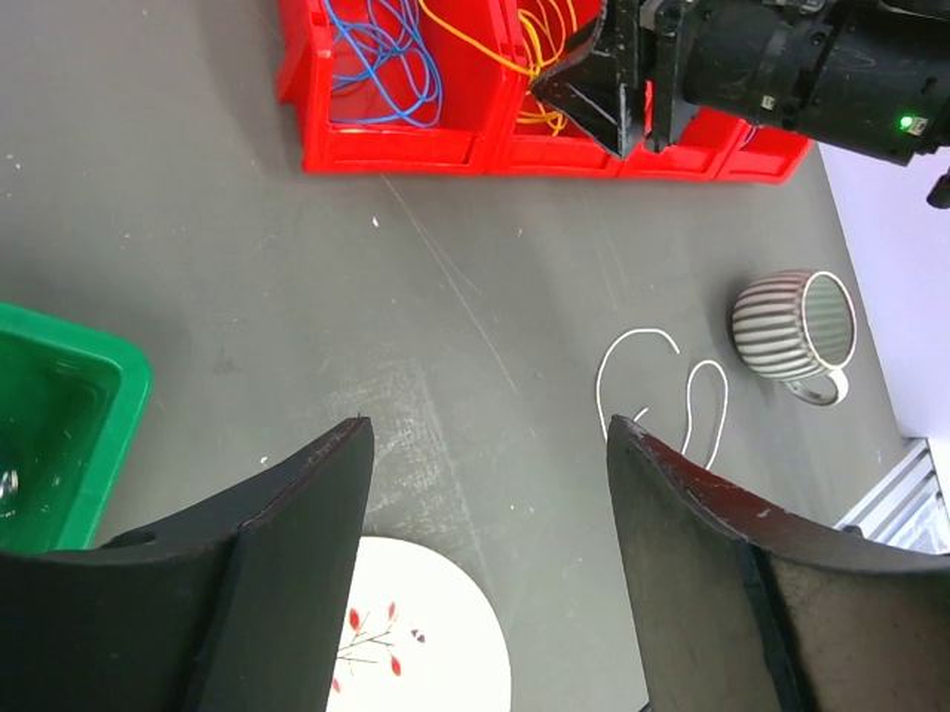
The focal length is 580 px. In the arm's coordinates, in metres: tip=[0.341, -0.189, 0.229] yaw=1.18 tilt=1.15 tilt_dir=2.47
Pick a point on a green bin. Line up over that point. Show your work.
Green bin: pixel (74, 384)
Where the gripper would land: (293, 454)
Error right in the image ≈ -0.105 m
Error up in the image ≈ 0.029 m
Image right, in the arm's axes = (cos(yaw), sin(yaw)) = (cos(1.18), sin(1.18)) = (0.381, 0.925)
Image up, in the arm's axes = (-sin(yaw), cos(yaw)) = (-0.925, 0.381)
Move = error right × image right + error up × image up = -0.105 × (0.381, 0.925) + 0.029 × (-0.925, 0.381) = (-0.067, -0.086) m
New position = tip + move = (0.341, -0.189) + (-0.067, -0.086) = (0.274, -0.275) m
Distance to move = √((-0.067)² + (-0.086)²) = 0.109 m
Lined up to begin with (within 0.02 m)? 0.109 ≥ 0.02, so no
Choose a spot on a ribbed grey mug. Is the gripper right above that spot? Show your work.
Ribbed grey mug: pixel (793, 318)
Where the gripper would land: (293, 454)
Error right in the image ≈ 0.387 m
Error up in the image ≈ 0.118 m
Image right, in the arm's axes = (cos(yaw), sin(yaw)) = (cos(1.18), sin(1.18)) = (0.381, 0.925)
Image up, in the arm's axes = (-sin(yaw), cos(yaw)) = (-0.925, 0.381)
Move = error right × image right + error up × image up = 0.387 × (0.381, 0.925) + 0.118 × (-0.925, 0.381) = (0.038, 0.403) m
New position = tip + move = (0.341, -0.189) + (0.038, 0.403) = (0.379, 0.214) m
Distance to move = √(0.038² + 0.403²) = 0.405 m
Lined up (within 0.02 m)? 0.405 ≥ 0.02, so no
